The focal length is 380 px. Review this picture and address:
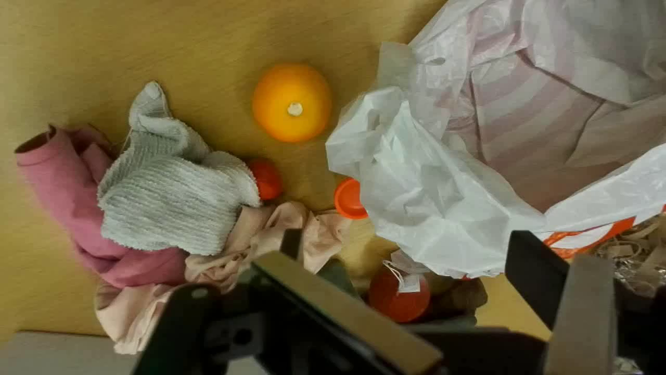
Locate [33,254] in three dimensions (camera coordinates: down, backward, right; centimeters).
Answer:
(8.0, -46.6, -36.6)

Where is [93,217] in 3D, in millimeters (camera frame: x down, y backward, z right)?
(28, -380, -239)

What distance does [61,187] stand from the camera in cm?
35.9

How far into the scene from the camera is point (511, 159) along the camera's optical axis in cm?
43.7

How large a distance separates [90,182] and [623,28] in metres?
0.541

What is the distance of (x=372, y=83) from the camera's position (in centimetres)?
39.4

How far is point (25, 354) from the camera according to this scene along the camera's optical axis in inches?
19.59

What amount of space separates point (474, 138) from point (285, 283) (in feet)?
1.234

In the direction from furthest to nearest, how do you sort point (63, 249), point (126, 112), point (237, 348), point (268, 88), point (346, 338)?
point (63, 249)
point (126, 112)
point (268, 88)
point (237, 348)
point (346, 338)

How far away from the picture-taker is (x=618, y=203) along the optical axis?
31.7cm

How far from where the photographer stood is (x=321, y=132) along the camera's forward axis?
1.356 ft

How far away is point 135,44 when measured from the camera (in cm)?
35.7

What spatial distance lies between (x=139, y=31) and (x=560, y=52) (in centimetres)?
40.9

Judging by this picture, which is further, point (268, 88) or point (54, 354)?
point (54, 354)

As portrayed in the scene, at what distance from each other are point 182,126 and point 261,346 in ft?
1.010

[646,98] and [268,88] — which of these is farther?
[646,98]

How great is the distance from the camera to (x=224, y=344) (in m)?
0.108

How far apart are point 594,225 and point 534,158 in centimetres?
12.4

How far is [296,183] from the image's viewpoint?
1.450 ft

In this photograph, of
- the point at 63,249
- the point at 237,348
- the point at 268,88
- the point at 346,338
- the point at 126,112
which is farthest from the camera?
the point at 63,249

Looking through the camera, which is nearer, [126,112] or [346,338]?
[346,338]

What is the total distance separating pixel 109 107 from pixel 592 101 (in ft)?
1.650

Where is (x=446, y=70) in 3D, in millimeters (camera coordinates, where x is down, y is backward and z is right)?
(-118, -378, 111)
